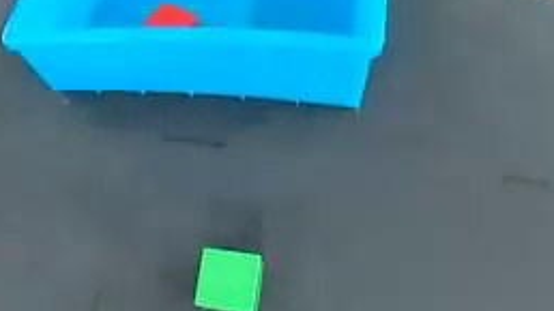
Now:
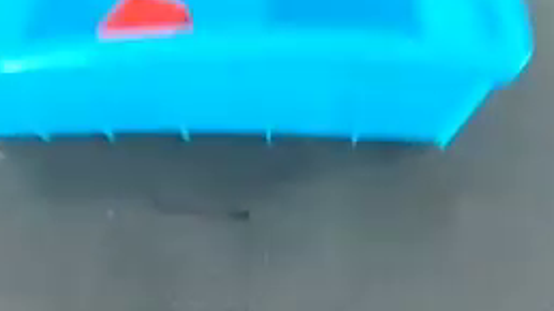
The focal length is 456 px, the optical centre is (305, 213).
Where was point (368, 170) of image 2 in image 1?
[304, 123]
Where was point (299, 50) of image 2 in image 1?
[251, 41]
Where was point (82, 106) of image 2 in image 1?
[130, 70]
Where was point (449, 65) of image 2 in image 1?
[334, 50]
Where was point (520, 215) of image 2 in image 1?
[409, 160]
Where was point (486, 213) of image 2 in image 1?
[383, 156]
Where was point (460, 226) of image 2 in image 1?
[363, 162]
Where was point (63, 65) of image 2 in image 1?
[125, 42]
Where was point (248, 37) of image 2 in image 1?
[225, 33]
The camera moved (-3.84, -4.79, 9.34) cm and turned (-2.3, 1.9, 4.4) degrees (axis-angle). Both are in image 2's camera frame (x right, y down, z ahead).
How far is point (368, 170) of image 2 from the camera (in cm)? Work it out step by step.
In image 1: (304, 123)
Lens distortion: small
Corrected for the turn = (304, 123) rotated by (2.3, -1.9, -4.4) degrees = (281, 105)
Parallax in x = 281 − 368 = -87 px
Pixels from centre = 281 − 305 = -24 px
Depth = (focal length × move right − pixels from centre × move ahead) ÷ parallax = (456 × (-3.84) − (-24) × 9.34) ÷ (-87) = (-1751.04 − (-224.16)) ÷ (-87) = -1526.88 ÷ (-87) = 17.6 cm
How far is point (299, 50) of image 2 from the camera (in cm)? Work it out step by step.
In image 1: (251, 41)
Lens distortion: too large to triangulate
Estimated depth ≈ 11.3 cm
